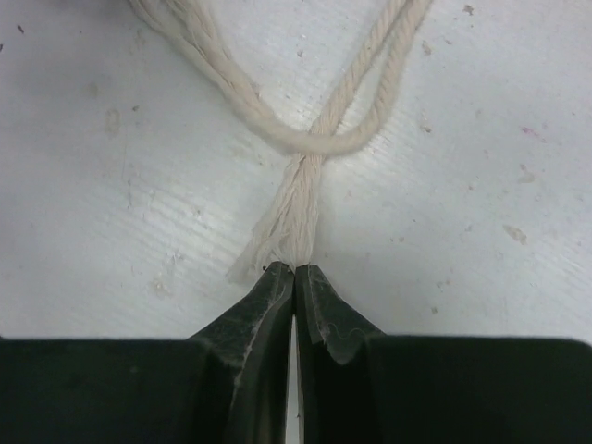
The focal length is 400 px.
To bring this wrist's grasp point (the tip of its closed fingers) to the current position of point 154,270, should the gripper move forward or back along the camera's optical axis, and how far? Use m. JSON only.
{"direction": "forward", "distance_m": 0.024}

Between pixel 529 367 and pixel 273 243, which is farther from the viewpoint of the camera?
pixel 273 243

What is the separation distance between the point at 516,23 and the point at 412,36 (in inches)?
1.64

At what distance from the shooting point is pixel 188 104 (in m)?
0.17

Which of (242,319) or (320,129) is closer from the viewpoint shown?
(242,319)

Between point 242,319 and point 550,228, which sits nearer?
point 242,319

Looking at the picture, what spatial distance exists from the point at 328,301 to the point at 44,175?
0.471 ft

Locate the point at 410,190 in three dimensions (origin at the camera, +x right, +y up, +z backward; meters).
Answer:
(0.047, 0.013, -0.164)

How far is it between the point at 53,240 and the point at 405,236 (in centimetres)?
15.2

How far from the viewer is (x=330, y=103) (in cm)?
16.4

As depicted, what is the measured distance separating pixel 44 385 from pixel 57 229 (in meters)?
0.17

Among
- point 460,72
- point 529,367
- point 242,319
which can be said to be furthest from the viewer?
point 460,72

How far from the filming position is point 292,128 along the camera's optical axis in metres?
0.17

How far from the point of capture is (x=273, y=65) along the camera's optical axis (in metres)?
0.17

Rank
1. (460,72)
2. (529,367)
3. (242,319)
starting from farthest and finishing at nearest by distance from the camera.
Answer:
(460,72) → (242,319) → (529,367)

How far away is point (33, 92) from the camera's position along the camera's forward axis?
17.2 centimetres

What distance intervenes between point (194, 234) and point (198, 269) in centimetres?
1.5

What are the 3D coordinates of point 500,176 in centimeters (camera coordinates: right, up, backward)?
(8.3, 1.9, -16.2)

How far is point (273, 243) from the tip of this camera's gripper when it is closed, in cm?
2.5

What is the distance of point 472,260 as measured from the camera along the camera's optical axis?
0.539 ft

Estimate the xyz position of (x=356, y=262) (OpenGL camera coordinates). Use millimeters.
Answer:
(25, -17, -168)

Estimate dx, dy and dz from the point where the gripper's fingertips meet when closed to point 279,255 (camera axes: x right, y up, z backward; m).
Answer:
(-0.006, 0.004, -0.023)

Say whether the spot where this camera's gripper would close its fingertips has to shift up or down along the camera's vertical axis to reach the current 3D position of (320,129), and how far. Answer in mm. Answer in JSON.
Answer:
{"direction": "up", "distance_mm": 56}

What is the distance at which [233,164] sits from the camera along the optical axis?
16.8 cm

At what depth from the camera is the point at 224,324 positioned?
0.284 feet

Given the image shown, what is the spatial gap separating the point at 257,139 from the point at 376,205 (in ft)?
0.19

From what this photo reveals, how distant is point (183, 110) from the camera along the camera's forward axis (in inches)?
6.62
